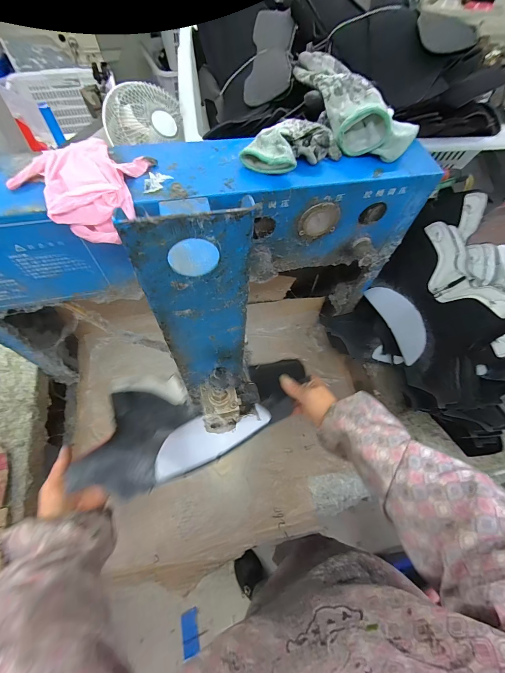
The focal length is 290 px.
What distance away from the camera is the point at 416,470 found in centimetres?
33.9

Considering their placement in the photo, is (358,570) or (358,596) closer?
(358,596)

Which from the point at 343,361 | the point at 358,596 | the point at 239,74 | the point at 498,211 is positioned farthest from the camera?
the point at 498,211

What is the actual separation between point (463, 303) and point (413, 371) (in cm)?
14.2

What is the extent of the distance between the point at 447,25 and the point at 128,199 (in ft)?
1.62

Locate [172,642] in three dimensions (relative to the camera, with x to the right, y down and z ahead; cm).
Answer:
(-26.0, 99.5, 93.8)

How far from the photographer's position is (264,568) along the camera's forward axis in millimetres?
1017

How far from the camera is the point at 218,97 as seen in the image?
53.5 cm

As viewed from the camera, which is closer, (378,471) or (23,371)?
(378,471)

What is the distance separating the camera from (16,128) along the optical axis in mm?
760

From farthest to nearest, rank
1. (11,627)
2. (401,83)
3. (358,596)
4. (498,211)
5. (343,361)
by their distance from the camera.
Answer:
1. (498,211)
2. (343,361)
3. (401,83)
4. (358,596)
5. (11,627)

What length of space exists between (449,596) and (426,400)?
0.29 m

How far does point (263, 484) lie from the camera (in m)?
0.59

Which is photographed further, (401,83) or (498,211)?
(498,211)

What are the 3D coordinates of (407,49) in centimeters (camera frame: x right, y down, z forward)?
(23.1, -42.9, 43.1)

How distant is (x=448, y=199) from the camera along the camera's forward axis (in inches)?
20.44

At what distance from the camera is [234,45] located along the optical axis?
1.727 feet

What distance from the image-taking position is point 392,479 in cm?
34.9

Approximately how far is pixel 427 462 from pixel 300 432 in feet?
1.05

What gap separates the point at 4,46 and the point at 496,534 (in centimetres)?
279.0

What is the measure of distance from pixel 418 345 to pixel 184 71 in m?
0.65

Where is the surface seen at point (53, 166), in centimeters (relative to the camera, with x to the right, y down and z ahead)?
(-21.6, -18.6, 31.4)

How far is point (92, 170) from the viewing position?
31.1 centimetres
